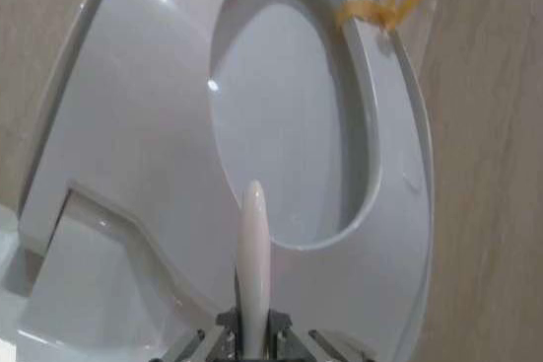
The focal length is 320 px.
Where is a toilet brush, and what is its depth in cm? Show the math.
Pixel: (253, 243)
Opposite edges: (236, 269), (270, 269)
Apparent size = 270 - 236 = 34 px
Actual size ≈ 2.0 cm
Depth = focal length × actual size / apparent size = 320 × 2.0 / 34 = 18.8 cm
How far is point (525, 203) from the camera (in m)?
0.57
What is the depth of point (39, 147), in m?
0.25
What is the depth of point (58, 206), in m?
0.26
